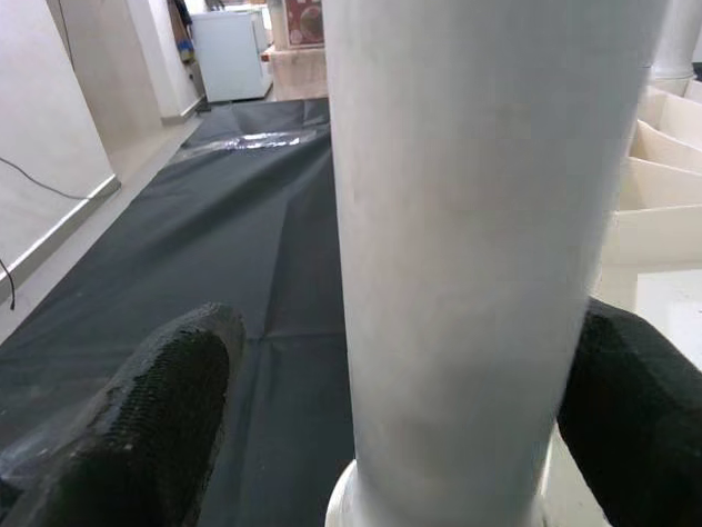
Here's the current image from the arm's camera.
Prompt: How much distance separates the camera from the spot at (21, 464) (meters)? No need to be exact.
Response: Roughly 0.21 meters from the viewpoint.

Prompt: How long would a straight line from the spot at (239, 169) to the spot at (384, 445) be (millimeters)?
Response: That's roughly 460 millimeters.

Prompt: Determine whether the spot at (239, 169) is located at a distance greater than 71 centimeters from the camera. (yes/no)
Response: no

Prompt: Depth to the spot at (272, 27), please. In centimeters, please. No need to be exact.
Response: The camera is 139 centimeters from the spot at (272, 27).

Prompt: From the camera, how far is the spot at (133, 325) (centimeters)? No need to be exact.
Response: 28 centimeters from the camera.

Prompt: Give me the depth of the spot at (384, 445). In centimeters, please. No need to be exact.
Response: It's about 8 centimeters away.

